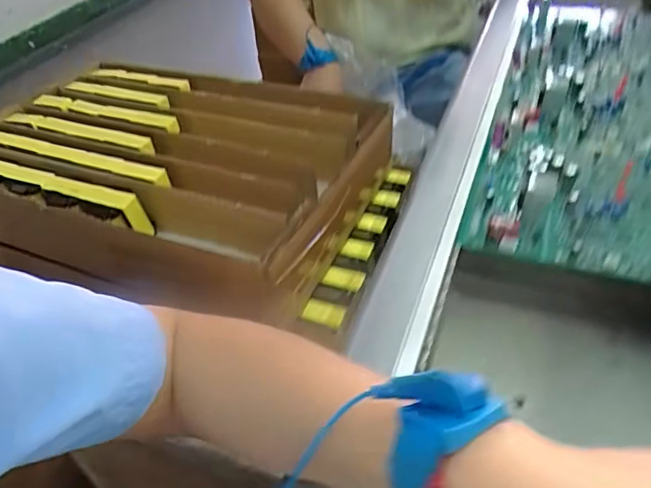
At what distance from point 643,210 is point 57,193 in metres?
0.47

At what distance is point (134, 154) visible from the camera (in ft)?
1.49

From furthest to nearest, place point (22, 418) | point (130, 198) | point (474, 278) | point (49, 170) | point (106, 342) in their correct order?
point (474, 278), point (49, 170), point (130, 198), point (106, 342), point (22, 418)

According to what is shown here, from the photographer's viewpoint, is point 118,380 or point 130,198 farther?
point 130,198

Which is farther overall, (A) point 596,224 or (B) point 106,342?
(A) point 596,224

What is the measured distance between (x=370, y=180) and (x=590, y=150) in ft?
0.68

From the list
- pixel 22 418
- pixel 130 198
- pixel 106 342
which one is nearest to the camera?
pixel 22 418

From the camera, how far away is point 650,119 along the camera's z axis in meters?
0.55

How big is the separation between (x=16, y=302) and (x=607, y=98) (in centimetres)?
58.9

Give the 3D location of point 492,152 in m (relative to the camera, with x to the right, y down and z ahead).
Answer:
(0.157, -0.087, 0.512)

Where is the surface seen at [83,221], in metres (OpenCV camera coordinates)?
(-0.181, -0.017, 0.394)

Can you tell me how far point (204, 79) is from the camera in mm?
564

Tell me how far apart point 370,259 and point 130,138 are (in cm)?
23.9

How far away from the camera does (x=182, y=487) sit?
0.69 metres

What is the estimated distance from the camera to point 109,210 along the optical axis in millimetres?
404

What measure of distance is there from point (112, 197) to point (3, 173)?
124 millimetres

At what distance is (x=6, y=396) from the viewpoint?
0.21m

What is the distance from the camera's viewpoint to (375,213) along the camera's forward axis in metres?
0.49

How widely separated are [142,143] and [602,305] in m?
0.43

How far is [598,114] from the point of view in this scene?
557 mm

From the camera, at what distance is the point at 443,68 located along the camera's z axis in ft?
3.38

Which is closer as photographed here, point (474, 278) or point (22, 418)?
point (22, 418)

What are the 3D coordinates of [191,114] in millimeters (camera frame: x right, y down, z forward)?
(-127, -123, 504)
